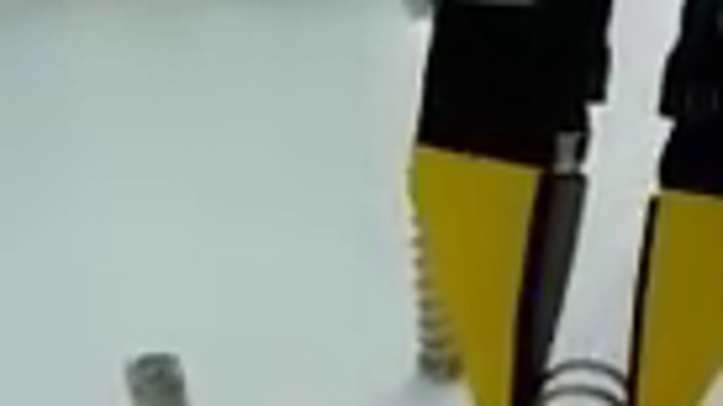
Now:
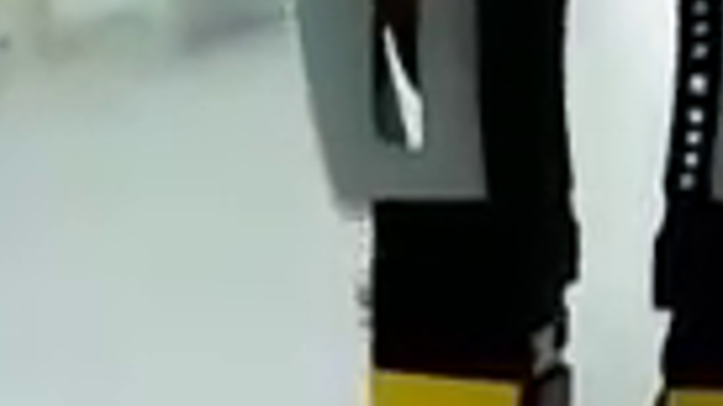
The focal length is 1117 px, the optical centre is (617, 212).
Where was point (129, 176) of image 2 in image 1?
[191, 85]
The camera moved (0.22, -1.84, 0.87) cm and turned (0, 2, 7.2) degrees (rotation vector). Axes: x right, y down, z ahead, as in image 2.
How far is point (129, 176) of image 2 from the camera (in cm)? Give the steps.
In image 1: (191, 85)
Lens distortion: too large to triangulate
Depth by eye ≈ 52.8 cm
